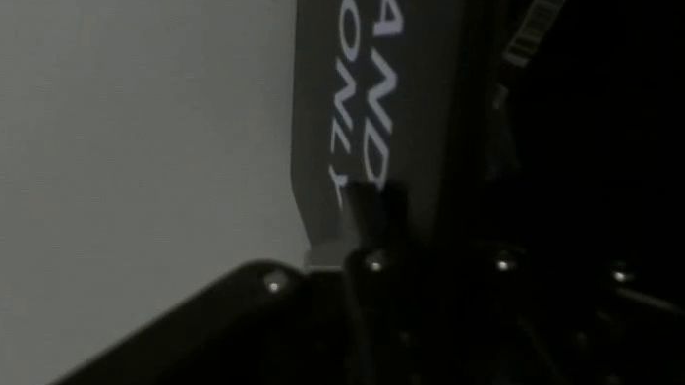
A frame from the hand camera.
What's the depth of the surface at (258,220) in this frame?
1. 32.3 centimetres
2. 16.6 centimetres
1.
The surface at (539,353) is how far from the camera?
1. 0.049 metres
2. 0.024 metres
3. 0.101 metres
3.
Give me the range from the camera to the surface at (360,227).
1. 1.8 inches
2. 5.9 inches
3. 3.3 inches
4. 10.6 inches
2.
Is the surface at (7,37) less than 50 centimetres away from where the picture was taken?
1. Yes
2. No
1.
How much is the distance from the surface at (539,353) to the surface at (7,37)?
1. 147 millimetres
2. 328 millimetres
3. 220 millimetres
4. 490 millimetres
3.
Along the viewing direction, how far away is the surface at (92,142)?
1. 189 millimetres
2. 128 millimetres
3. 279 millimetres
3.
